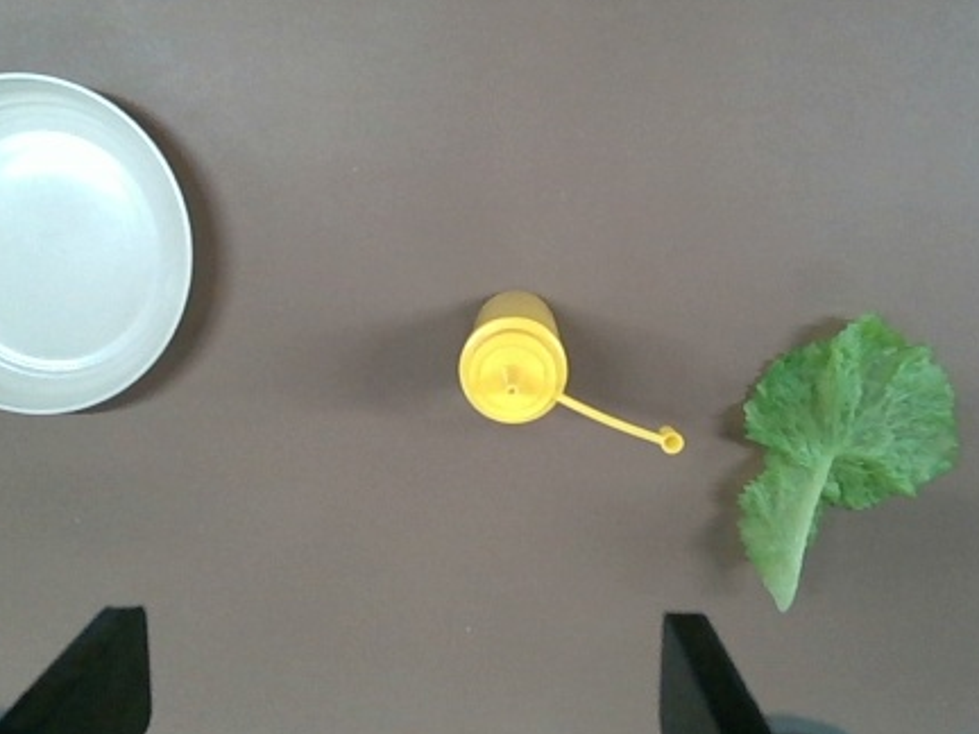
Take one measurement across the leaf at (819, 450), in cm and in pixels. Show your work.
Actual size ~ 14.6 cm
Edge pixels: (738, 521), (932, 353)
Size in pixels = sqrt((932 - 738)**2 + (521 - 353)**2) = 257 px
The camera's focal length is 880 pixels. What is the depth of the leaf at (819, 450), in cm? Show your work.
Distance = focal length * actual size / size in pixels = 880 * 14.6 / 257 = 50.0 cm
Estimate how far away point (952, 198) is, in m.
0.496
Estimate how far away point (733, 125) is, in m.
0.498
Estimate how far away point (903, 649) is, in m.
0.535
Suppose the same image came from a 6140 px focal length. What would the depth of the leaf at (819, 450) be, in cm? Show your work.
Distance = focal length * actual size / size in pixels = 6140 * 14.6 / 257 = 348.8 cm
